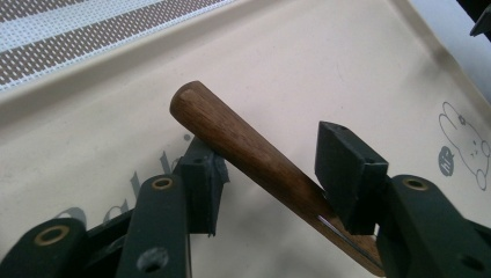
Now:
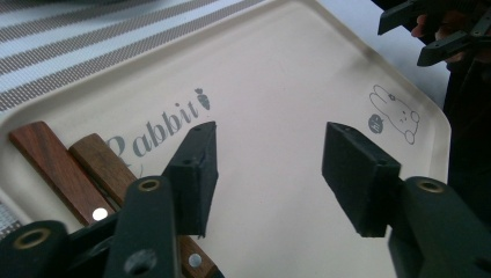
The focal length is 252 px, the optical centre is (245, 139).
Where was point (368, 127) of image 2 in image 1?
[438, 166]
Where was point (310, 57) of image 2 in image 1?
[374, 57]
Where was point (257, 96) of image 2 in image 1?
[307, 120]
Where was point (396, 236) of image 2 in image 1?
on the gripper
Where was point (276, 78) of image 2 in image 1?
[331, 89]
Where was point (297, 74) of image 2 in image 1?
[357, 84]
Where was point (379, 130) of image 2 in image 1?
[450, 171]
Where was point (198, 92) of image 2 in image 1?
hidden
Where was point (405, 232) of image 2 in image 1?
on the gripper
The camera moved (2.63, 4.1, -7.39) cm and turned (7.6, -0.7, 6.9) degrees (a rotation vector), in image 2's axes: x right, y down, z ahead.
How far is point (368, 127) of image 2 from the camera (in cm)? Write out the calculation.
In image 1: (438, 166)
Lens distortion: small
Corrected for the turn = (438, 166) rotated by (-7.6, 0.7, -6.9) degrees = (450, 176)
Parallax in x = 450 - 368 = 82 px
Pixels from centre = 450 - 245 = 205 px
Depth = (focal length * move right - pixels from centre * move ahead) / parallax = (252 * 2.63 - 205 * (-7.39)) / 82 = (662.76 - (-1514.95)) / 82 = 2177.71 / 82 = 26.6 cm
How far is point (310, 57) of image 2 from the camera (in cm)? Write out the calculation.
In image 1: (374, 57)
Lens distortion: small
Corrected for the turn = (374, 57) rotated by (-7.6, 0.7, -6.9) degrees = (365, 78)
Parallax in x = 365 - 310 = 55 px
Pixels from centre = 365 - 245 = 120 px
Depth = (focal length * move right - pixels from centre * move ahead) / parallax = (252 * 2.63 - 120 * (-7.39)) / 55 = (662.76 - (-886.8)) / 55 = 1549.56 / 55 = 28.2 cm
